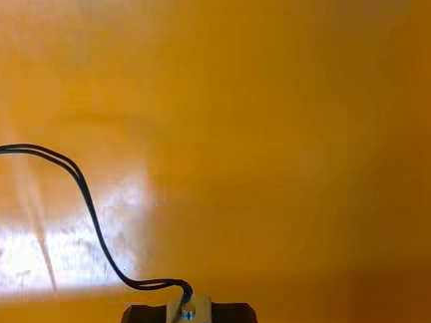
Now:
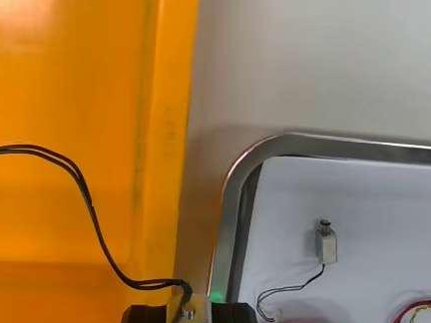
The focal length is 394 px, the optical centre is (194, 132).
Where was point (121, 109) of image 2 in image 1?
out of view
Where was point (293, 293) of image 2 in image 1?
out of view
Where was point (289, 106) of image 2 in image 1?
out of view
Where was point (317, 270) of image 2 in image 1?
out of view
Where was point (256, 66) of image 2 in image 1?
out of view
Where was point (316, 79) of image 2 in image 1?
out of view
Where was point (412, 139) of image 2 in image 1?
out of view
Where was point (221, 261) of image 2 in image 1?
out of view
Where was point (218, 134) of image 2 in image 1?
out of view
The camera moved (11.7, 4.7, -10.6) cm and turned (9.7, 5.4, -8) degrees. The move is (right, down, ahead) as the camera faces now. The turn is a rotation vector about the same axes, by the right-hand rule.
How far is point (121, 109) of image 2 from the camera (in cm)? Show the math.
Match in image 1: out of view, so can't triangulate
Depth ~ 23.1 cm
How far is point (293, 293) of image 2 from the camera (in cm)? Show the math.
Match in image 1: out of view, so can't triangulate
Depth ~ 27.8 cm
